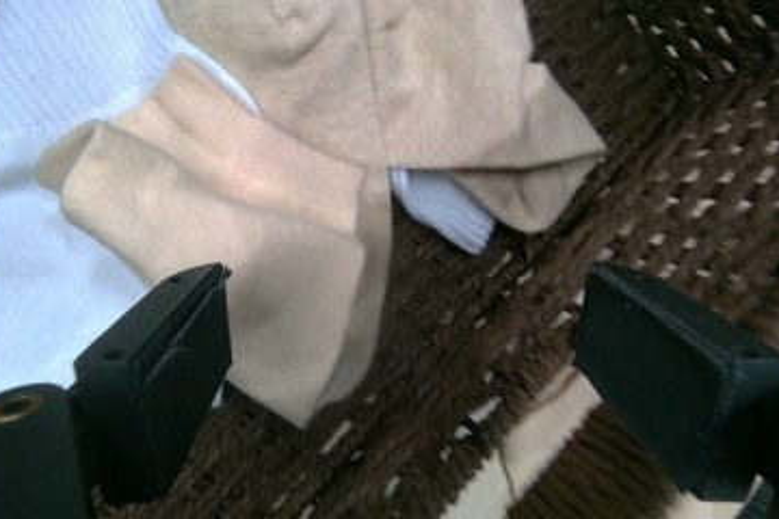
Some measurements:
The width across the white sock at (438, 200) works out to nineteen millimetres.
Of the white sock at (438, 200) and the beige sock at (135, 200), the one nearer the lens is the beige sock.
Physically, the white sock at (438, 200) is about forty-six millimetres in length.
